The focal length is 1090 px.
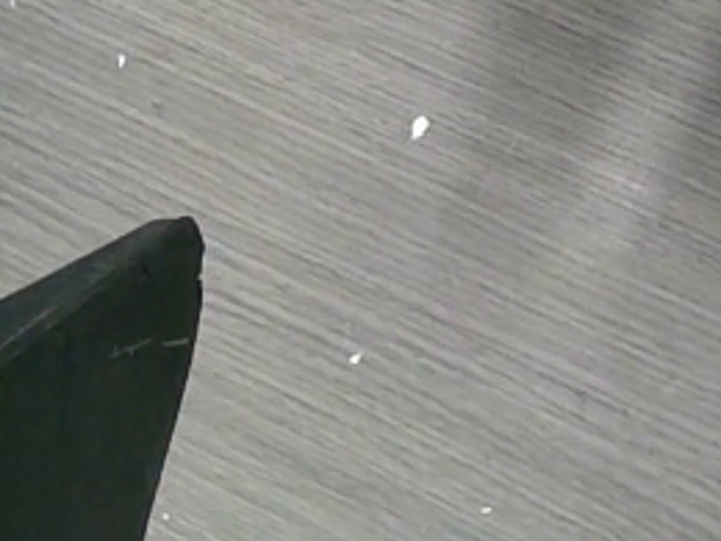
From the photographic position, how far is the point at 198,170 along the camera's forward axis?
0.28 m

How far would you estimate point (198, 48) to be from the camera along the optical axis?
10.65 inches

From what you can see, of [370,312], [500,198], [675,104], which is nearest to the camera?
[675,104]

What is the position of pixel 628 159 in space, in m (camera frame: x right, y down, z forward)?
(0.059, -0.024, 0.236)

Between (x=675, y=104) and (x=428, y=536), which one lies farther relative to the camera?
(x=428, y=536)

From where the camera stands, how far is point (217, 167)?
0.28 metres

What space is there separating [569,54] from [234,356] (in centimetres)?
12.0

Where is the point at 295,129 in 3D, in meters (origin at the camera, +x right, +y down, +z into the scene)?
(-0.015, -0.034, 0.267)

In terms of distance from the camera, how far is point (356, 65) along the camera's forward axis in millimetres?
255

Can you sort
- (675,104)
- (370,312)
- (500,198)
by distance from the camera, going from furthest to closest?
1. (370,312)
2. (500,198)
3. (675,104)

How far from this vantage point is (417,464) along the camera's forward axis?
0.28 m

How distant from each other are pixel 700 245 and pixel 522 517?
0.08 metres

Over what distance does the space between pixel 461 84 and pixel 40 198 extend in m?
0.12

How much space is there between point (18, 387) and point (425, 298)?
0.552 ft

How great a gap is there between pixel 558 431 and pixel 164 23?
0.14 meters

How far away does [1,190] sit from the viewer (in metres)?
0.31

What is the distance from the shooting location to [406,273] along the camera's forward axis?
26.6 cm

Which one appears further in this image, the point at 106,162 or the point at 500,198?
the point at 106,162

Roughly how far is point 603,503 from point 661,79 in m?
0.10

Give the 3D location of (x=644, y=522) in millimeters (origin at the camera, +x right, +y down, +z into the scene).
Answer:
(68, 60, 261)

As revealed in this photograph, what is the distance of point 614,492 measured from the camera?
26.2cm

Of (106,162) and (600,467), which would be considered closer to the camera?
(600,467)

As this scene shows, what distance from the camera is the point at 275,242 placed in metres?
0.28
